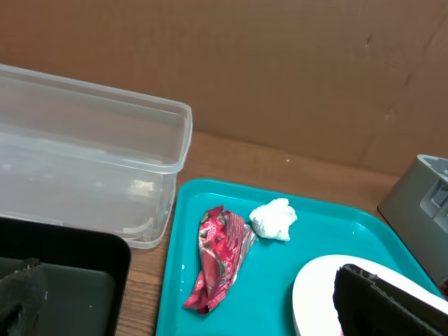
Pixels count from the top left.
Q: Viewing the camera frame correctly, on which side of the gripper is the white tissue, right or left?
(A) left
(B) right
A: (B)
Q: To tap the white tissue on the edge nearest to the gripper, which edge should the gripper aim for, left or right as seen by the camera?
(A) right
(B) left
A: (B)
